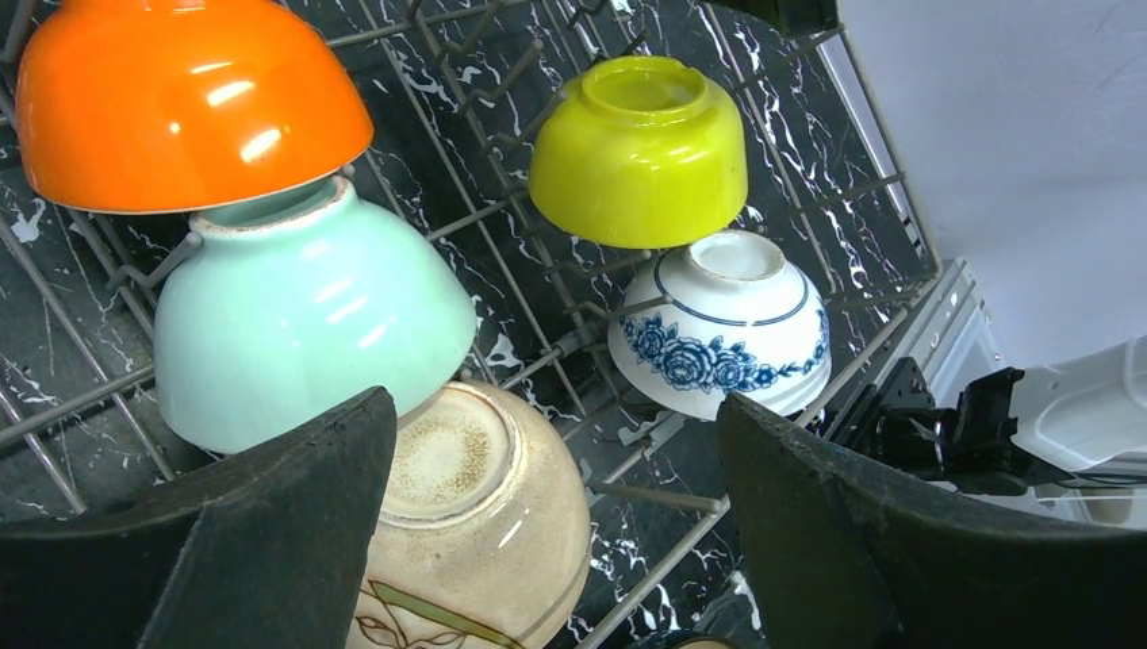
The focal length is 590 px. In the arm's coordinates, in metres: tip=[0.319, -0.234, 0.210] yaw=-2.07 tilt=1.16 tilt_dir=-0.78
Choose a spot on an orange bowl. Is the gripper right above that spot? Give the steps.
Orange bowl: at (192, 111)
Going straight down, the gripper lands at: (442, 413)
Error right in the picture ~ -0.087 m
Error up in the picture ~ 0.089 m
Picture right, in the arm's axes = (cos(yaw), sin(yaw)) = (cos(-2.07), sin(-2.07)) = (-0.479, -0.878)
Picture up, in the arm's axes = (-sin(yaw), cos(yaw)) = (0.878, -0.479)
Move = error right * picture right + error up * picture up = -0.087 * (-0.479, -0.878) + 0.089 * (0.878, -0.479) = (0.120, 0.034) m
Target = tip + move = (0.319, -0.234) + (0.120, 0.034) = (0.439, -0.200) m
Length of the move = sqrt(0.120**2 + 0.034**2) = 0.125 m
Lined up (within 0.02 m)? 0.125 >= 0.02, so no
